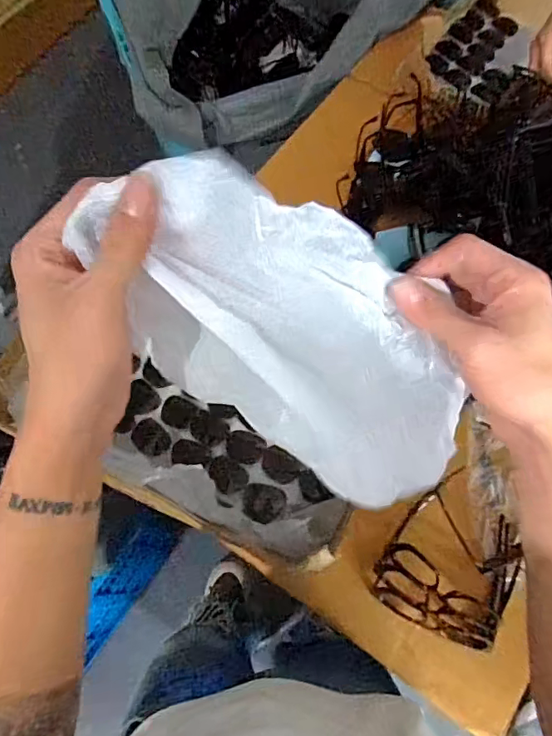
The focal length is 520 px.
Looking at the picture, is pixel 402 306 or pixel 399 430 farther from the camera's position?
pixel 399 430

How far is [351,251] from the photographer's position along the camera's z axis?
285 mm

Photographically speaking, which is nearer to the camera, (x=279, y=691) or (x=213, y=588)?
(x=279, y=691)

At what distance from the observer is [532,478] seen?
1.000ft

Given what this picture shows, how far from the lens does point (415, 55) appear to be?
83.1cm

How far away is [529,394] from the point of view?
0.926 ft

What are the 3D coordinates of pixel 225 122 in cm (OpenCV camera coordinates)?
(-9.4, -45.7, 95.9)

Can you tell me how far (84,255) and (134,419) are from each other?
0.424 metres

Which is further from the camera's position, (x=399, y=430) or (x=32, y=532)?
(x=399, y=430)

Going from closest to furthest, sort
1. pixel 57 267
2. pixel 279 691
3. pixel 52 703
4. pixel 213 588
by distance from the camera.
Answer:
1. pixel 57 267
2. pixel 52 703
3. pixel 279 691
4. pixel 213 588

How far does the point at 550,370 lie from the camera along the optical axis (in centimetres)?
28.0

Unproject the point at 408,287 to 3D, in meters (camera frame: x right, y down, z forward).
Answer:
(0.079, -0.048, 0.308)

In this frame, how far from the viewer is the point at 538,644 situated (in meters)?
0.317

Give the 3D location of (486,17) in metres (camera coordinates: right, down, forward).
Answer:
(0.377, -0.627, 0.923)

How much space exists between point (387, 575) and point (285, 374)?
1.264 feet

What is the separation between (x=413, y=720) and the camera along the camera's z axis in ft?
1.552

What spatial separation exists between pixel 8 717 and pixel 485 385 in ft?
1.017

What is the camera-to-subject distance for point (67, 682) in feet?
0.946

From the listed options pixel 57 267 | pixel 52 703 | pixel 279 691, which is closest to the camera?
pixel 57 267

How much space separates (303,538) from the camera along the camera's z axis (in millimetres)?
584

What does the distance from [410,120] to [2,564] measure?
33.79 inches

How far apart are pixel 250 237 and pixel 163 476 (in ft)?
1.207

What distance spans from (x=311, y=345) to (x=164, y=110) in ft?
2.644
